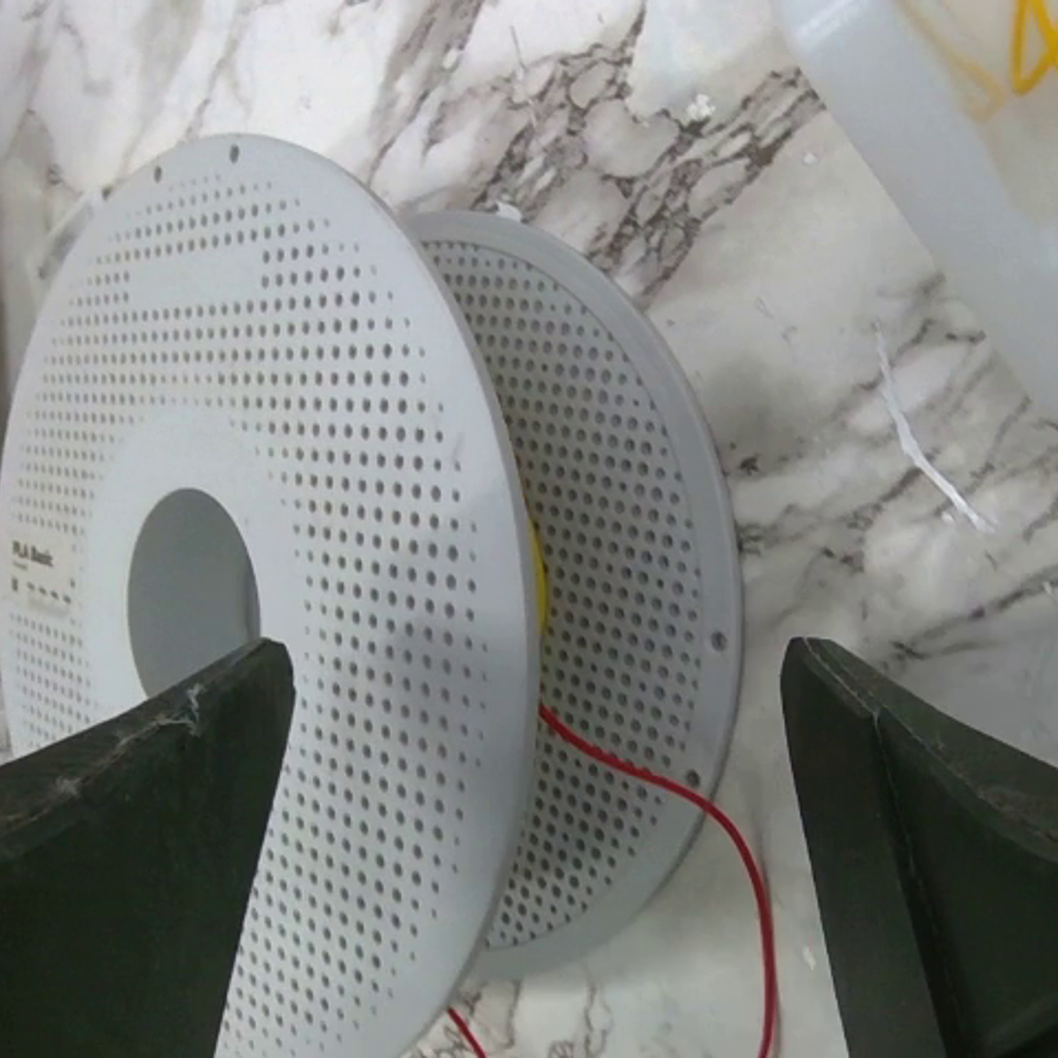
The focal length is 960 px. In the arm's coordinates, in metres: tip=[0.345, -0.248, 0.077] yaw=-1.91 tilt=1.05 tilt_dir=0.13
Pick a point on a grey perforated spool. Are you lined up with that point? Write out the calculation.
Grey perforated spool: at (609, 430)
Going straight down, the gripper lands at: (541, 660)
Error right in the picture: about -0.029 m (as if seen from straight overhead; perspective puts the point's pixel right of the landing spot)
Error up in the picture: about 0.044 m
Picture right, in the arm's axes = (cos(yaw), sin(yaw)) = (cos(-1.91), sin(-1.91)) = (-0.333, -0.943)
Picture up, in the arm's axes = (-sin(yaw), cos(yaw)) = (0.943, -0.333)
Move = error right * picture right + error up * picture up = -0.029 * (-0.333, -0.943) + 0.044 * (0.943, -0.333) = (0.051, 0.013) m
Goal = tip + move = (0.345, -0.248) + (0.051, 0.013) = (0.396, -0.235) m
Length of the move = sqrt(0.051^2 + 0.013^2) = 0.053 m
Lined up (within 0.02 m)? 0.053 >= 0.02, so no
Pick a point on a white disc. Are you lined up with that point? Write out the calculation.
White disc: at (265, 486)
Going straight down, the gripper lands at: (541, 660)
Error right in the picture: about -0.063 m
Error up in the picture: about 0.029 m
Picture right, in the arm's axes = (cos(yaw), sin(yaw)) = (cos(-1.91), sin(-1.91)) = (-0.333, -0.943)
Picture up, in the arm's axes = (-sin(yaw), cos(yaw)) = (0.943, -0.333)
Move = error right * picture right + error up * picture up = -0.063 * (-0.333, -0.943) + 0.029 * (0.943, -0.333) = (0.048, 0.050) m
Goal = tip + move = (0.345, -0.248) + (0.048, 0.050) = (0.393, -0.198) m
Length of the move = sqrt(0.048^2 + 0.050^2) = 0.069 m
Lined up (within 0.02 m)? 0.069 >= 0.02, so no
